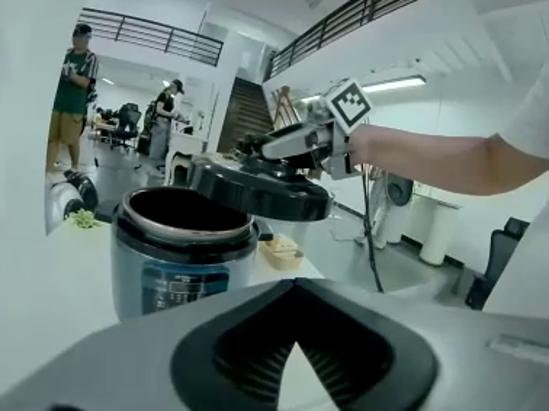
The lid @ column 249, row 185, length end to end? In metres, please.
Approximately 0.192 m.
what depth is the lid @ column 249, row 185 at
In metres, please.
Approximately 0.262 m.
